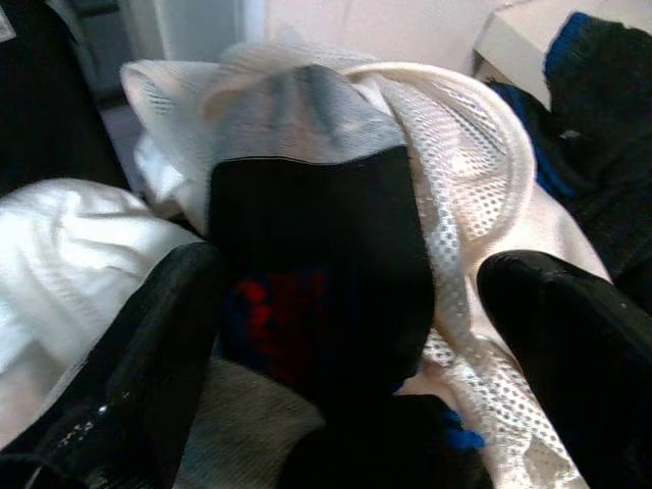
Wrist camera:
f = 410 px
What's the length of the vector from pixel [556, 127] to pixel [160, 297]?
Options: 87mm | 132mm | 57mm
132mm

What's the depth to pixel [201, 252]?
Options: 49mm | 15mm | 27mm | 88mm
88mm

For this image, is pixel [275, 294] less than 200mm away from the camera?
Options: Yes | No
Yes

Depth reading at pixel [160, 297]?
Options: 71mm | 42mm
71mm

Check if pixel [556, 127] is closer to camera than pixel [262, 404].
Options: No | Yes
No

200mm — is pixel [625, 195] closer than that to the camera?
Options: No | Yes
Yes

What distance separates pixel [329, 243] from the camera?
Options: 103mm | 388mm | 200mm
103mm

